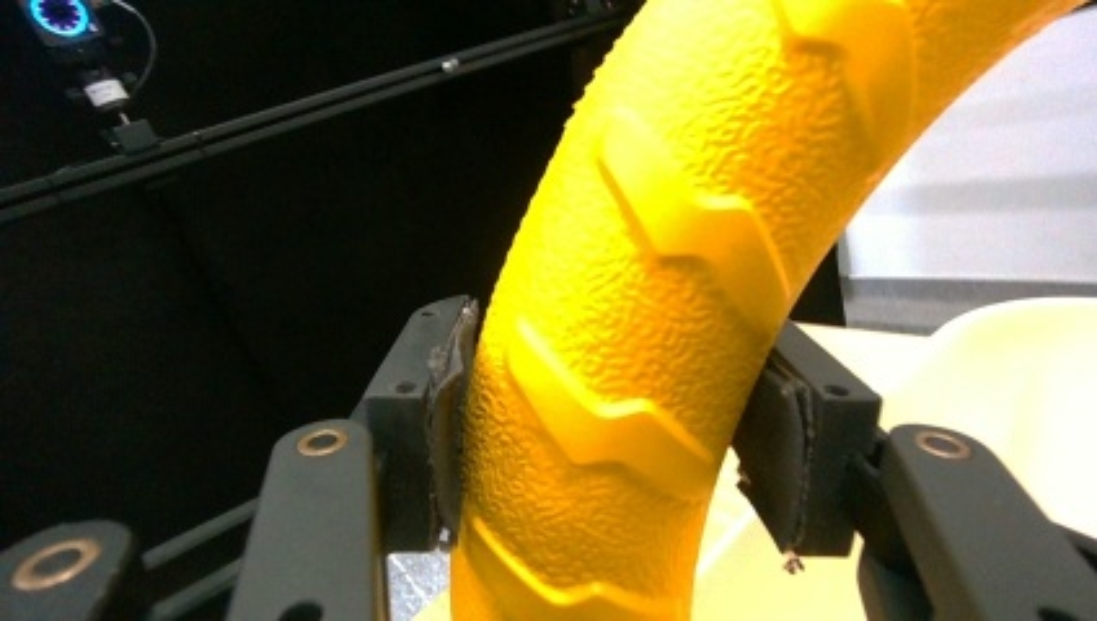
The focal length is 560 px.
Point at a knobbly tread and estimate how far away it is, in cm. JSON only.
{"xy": [606, 433], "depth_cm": 6.9}
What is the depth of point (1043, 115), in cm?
123.3
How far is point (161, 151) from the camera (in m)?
0.809
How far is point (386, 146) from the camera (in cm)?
107.9
